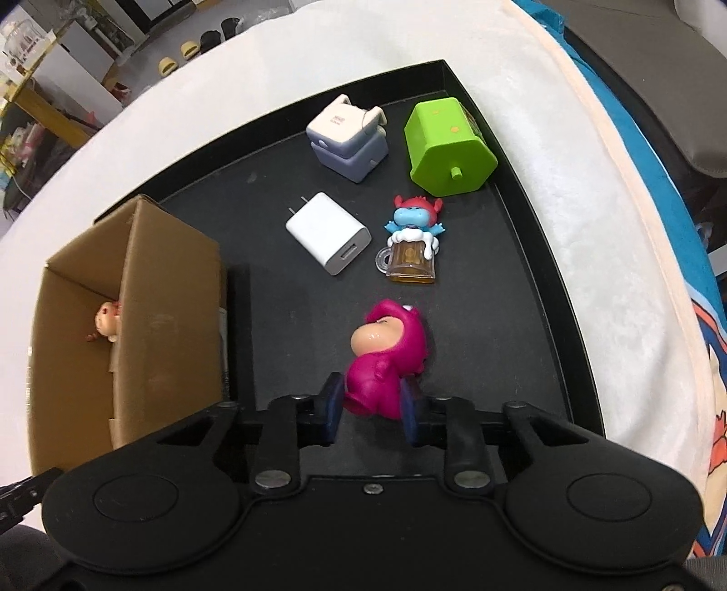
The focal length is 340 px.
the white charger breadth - 36mm
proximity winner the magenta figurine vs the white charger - the magenta figurine
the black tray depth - 196mm
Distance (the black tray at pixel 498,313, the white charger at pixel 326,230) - 121mm
